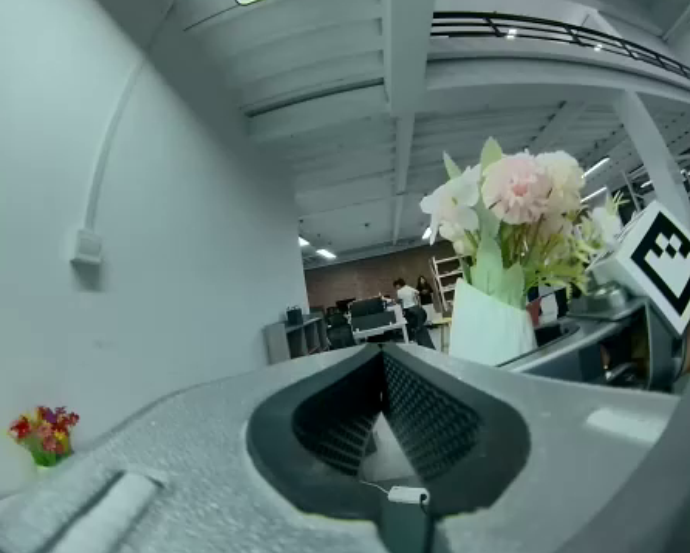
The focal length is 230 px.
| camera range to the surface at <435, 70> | 123.6 centimetres |
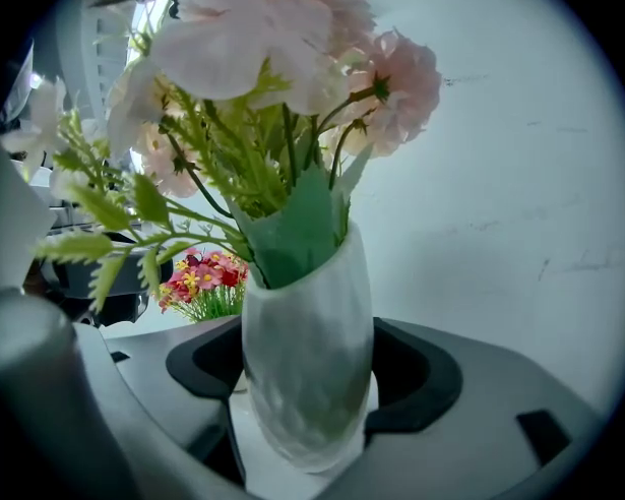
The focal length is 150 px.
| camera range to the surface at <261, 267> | 6.3 centimetres |
